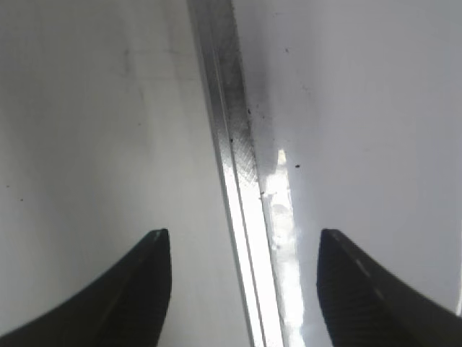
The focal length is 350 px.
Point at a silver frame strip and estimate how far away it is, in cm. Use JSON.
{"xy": [212, 16], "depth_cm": 15.8}
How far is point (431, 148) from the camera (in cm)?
17.9
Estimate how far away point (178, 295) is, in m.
0.199
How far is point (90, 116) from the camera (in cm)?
17.0
